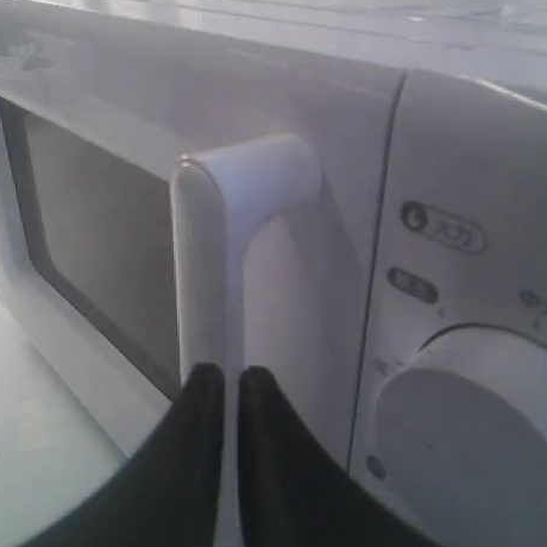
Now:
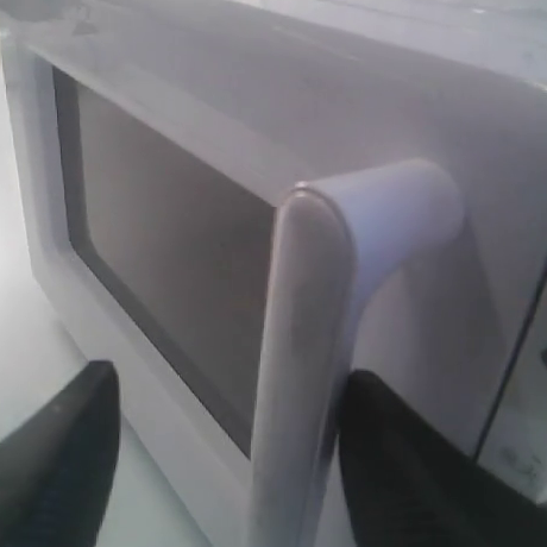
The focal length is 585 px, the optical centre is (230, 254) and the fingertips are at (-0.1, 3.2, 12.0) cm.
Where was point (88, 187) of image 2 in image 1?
[40, 207]
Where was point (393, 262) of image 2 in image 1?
[264, 208]
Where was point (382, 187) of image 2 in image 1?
[249, 149]
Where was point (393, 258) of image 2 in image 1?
[263, 205]
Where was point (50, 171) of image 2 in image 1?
[3, 198]
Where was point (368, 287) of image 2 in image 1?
[245, 231]
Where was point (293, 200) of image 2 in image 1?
[178, 170]
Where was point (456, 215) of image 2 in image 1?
[313, 173]
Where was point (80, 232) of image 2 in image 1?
[39, 251]
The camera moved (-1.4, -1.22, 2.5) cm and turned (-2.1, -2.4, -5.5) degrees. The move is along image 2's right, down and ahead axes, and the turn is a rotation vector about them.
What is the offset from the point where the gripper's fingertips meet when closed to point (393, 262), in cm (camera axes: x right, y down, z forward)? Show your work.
Match in image 1: (264, 208)
Lens distortion: small
Corrected for the turn = (264, 208) rotated by (2.1, 2.4, 5.5) degrees = (294, 191)
Parallax in x = 294 - 393 = -99 px
Pixels from centre = 294 - 230 = 64 px
Depth = (focal length · move right - pixels from centre · move ahead) / parallax = (585 · (-1.4) - 64 · 2.5) / (-99) = (-819 - 160) / (-99) = -979 / (-99) = 9.9 cm
Right of the camera = (x - centre x) · depth / focal length = (393 - 230) · 9.9 / 585 = 2.8 cm
Down from the camera = (y - centre y) · depth / focal length = (262 - 254) · 9.9 / 585 = 0.1 cm
From the fingertips = (right, down, depth) - fingertips = (2.8, 0.1, 9.9) - (-0.1, 3.2, 12.0) = (2.9, -3.1, -2.1) cm
Would closing now pinch that exact spot? no
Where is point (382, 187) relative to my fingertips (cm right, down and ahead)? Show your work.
Match in image 1: (249, 149)
Lens distortion: small
Corrected for the turn = (249, 149) rotated by (2.1, 2.4, 5.5) degrees = (285, 130)
Parallax in x = 285 - 382 = -97 px
Pixels from centre = 285 - 230 = 55 px
Depth = (focal length · move right - pixels from centre · move ahead) / parallax = (585 · (-1.4) - 55 · 2.5) / (-97) = (-819 - 137.5) / (-97) = -956.5 / (-97) = 9.9 cm
Right of the camera = (x - centre x) · depth / focal length = (382 - 230) · 9.9 / 585 = 2.6 cm
Down from the camera = (y - centre y) · depth / focal length = (187 - 254) · 9.9 / 585 = -1.1 cm
From the fingertips = (right, down, depth) - fingertips = (2.6, -1.1, 9.9) - (-0.1, 3.2, 12.0) = (2.7, -4.3, -2.1) cm
Would closing now pinch that exact spot? no
